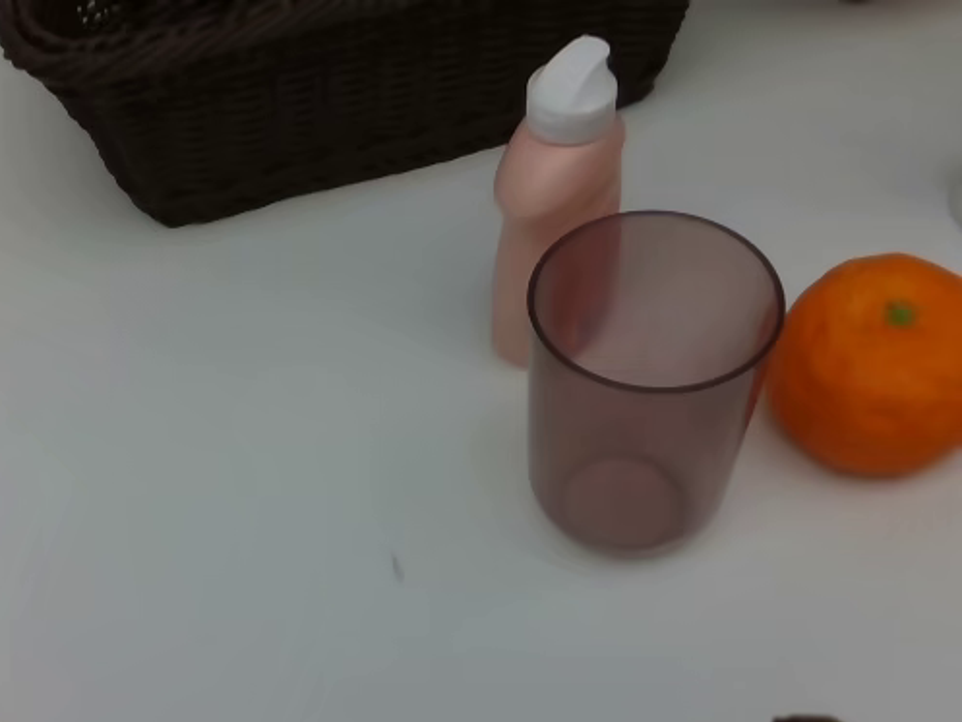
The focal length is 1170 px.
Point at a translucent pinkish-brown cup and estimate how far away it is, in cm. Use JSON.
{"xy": [659, 308], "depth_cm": 37.7}
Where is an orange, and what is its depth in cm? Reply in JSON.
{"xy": [866, 368], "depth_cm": 38.2}
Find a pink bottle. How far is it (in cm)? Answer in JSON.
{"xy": [560, 173], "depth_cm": 38.4}
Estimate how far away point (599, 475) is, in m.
0.359
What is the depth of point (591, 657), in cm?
38.0
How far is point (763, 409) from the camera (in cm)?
43.3
